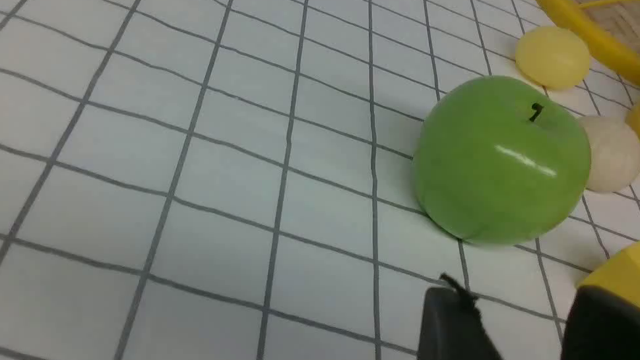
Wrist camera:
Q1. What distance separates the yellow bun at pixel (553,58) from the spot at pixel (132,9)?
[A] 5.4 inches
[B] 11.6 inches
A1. B

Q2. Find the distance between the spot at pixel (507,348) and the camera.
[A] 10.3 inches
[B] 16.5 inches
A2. A

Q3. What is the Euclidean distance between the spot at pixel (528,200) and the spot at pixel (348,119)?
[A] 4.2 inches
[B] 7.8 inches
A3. A

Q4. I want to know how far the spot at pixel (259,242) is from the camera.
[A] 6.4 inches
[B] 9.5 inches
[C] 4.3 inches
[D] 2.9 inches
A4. B

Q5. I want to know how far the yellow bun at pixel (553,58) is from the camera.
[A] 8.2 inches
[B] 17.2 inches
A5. B

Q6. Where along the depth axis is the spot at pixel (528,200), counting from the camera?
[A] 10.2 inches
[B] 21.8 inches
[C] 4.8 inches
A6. A

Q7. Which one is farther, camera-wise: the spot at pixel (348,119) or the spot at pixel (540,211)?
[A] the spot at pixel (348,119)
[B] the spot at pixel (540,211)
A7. A

